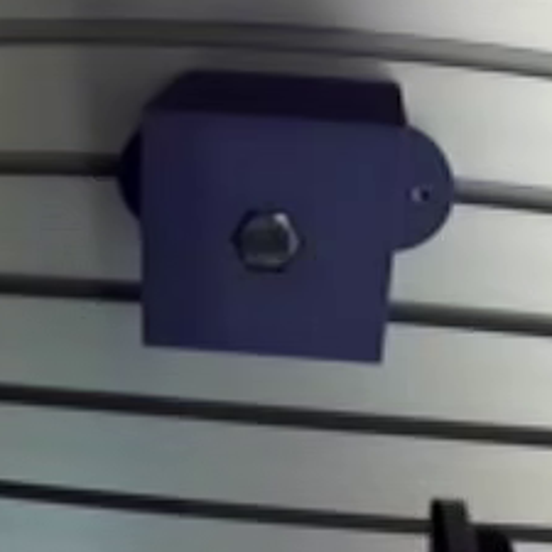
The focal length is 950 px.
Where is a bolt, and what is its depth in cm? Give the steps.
Pixel: (268, 241)
Edges: (234, 241), (300, 241)
Apparent size = 300 − 234 = 66 px
Real size ≈ 1.9 cm
Depth = focal length × real size ÷ apparent size = 950 × 1.9 ÷ 66 = 27.3 cm
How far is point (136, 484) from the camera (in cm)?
39.7
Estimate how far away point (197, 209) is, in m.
0.264
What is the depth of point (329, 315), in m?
0.280
